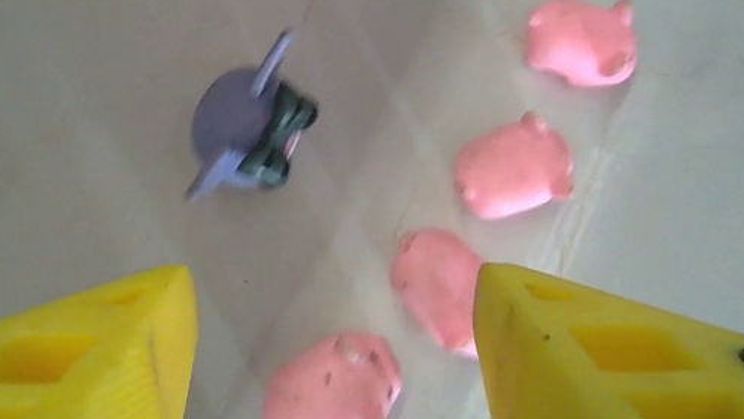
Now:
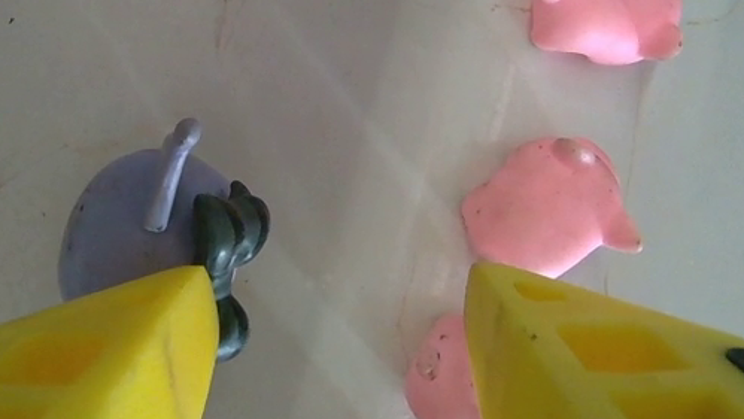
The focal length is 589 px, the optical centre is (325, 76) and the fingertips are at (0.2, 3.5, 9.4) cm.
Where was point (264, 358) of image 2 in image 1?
[296, 227]
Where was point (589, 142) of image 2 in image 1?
[554, 128]
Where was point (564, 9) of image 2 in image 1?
[542, 31]
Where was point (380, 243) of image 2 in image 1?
[391, 173]
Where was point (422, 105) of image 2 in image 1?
[437, 87]
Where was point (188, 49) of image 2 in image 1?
[284, 21]
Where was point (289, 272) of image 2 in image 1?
[323, 177]
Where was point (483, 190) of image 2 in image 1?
[470, 149]
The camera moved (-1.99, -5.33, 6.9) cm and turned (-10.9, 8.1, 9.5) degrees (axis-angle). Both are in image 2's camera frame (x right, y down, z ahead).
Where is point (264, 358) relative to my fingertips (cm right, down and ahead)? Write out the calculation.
In image 1: (296, 227)
Lens distortion: small
Without the rotation = (296, 227) rotated by (10.9, -8.1, -9.5) degrees = (230, 123)
Parallax in y = 123 - 358 = -235 px
Pixels from centre = 123 - 76 = 47 px
Depth = (focal length × move down - pixels from centre × move ahead) / parallax = (589 × (-5.33) - 47 × 6.9) / (-235) = (-3139.37 - 324.3) / (-235) = -3463.67 / (-235) = 14.7 cm
Right of the camera = (x - centre x) × depth / focal length = (264 - 325) × 14.7 / 589 = -1.5 cm
Down from the camera = (y - centre y) × depth / focal length = (358 - 76) × 14.7 / 589 = 7.0 cm
Offset = (right, down, depth) - fingertips = (-1.5, 7.0, 14.7) - (0.2, 3.5, 9.4) = (-1.7, 3.5, 5.3) cm
Between the fingers? no
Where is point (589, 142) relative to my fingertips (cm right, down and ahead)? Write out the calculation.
In image 1: (554, 128)
Lens distortion: small
Without the rotation = (554, 128) rotated by (10.9, -8.1, -9.5) degrees = (460, -14)
Parallax in y = -14 - 142 = -156 px
Pixels from centre = -14 - 76 = -90 px
Depth = (focal length × move down - pixels from centre × move ahead) / parallax = (589 × (-5.33) - (-90) × 6.9) / (-156) = (-3139.37 - (-621)) / (-156) = -2518.37 / (-156) = 16.1 cm
Right of the camera = (x - centre x) × depth / focal length = (589 - 325) × 16.1 / 589 = 7.2 cm
Down from the camera = (y - centre y) × depth / focal length = (142 - 76) × 16.1 / 589 = 1.8 cm
Offset = (right, down, depth) - fingertips = (7.2, 1.8, 16.1) - (0.2, 3.5, 9.4) = (7.0, -1.7, 6.7) cm
Between the fingers? no
